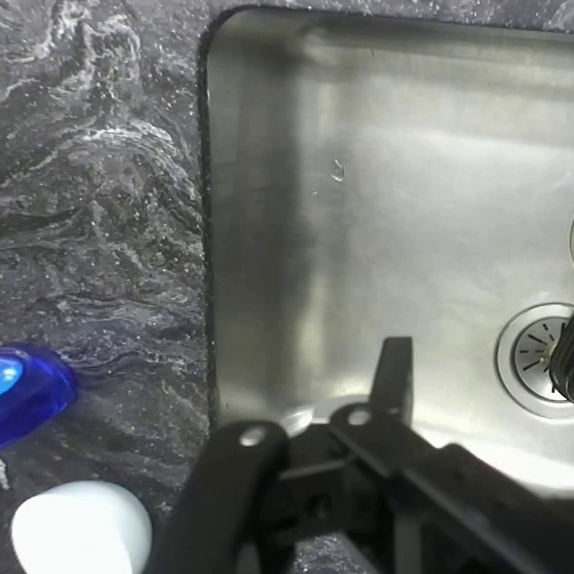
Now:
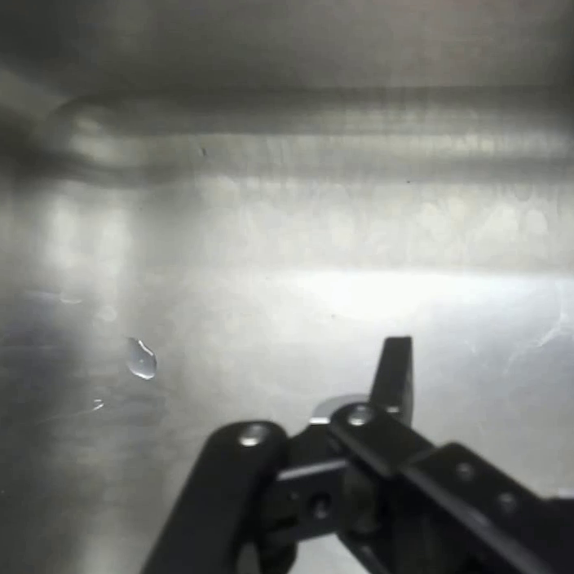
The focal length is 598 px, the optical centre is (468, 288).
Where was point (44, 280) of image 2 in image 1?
[290, 123]
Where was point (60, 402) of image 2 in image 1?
[297, 189]
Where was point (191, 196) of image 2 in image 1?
[365, 80]
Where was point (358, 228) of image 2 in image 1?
[457, 109]
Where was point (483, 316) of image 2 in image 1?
[522, 169]
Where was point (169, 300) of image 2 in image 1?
[352, 140]
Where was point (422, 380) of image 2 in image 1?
[485, 200]
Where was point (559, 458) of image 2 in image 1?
[555, 252]
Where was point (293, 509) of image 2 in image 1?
on the gripper
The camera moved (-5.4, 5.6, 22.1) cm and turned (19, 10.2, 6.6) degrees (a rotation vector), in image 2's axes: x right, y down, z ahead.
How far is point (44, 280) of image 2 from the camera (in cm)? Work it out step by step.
In image 1: (290, 123)
Lens distortion: small
With the camera's turn undone = (290, 123) rotated by (-19, -10.2, -6.6) degrees = (166, 350)
Disparity in x = 166 - 44 = 122 px
Pixels from centre = 166 - 468 = -302 px
Depth = (focal length * move right - pixels from centre * move ahead) / disparity = (598 * (-5.4) - (-302) * 22.1) / 122 = (-3229.2 - (-6674.2)) / 122 = 3445 / 122 = 28.2 cm
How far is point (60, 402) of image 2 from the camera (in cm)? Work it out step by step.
In image 1: (297, 189)
Lens distortion: small
With the camera's turn undone = (297, 189) rotated by (-19, -10.2, -6.6) degrees = (173, 418)
Disparity in x = 173 - 60 = 113 px
Pixels from centre = 173 - 468 = -295 px
Depth = (focal length * move right - pixels from centre * move ahead) / disparity = (598 * (-5.4) - (-295) * 22.1) / 113 = (-3229.2 - (-6519.5)) / 113 = 3290.3 / 113 = 29.1 cm
